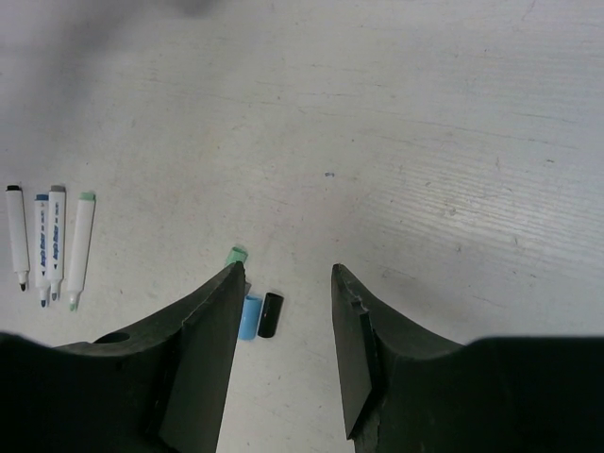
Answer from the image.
Is 20 cm more than the distance from the fingertips to the white pen near (x=15, y=208)? True or false?
=> false
